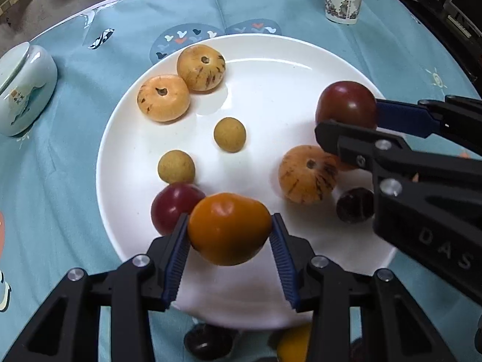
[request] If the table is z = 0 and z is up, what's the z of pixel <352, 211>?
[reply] about 2.8 cm
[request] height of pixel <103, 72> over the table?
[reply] about 0.0 cm
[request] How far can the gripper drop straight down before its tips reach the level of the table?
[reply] about 3.4 cm
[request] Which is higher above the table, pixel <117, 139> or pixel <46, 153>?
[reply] pixel <117, 139>
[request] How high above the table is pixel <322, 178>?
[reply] about 3.6 cm
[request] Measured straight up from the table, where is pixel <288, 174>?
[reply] about 3.2 cm
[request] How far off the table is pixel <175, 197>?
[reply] about 3.9 cm
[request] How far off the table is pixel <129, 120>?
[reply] about 1.8 cm
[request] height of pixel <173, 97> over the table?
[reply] about 2.5 cm
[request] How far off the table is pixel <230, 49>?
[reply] about 1.7 cm
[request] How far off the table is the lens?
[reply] about 16.7 cm
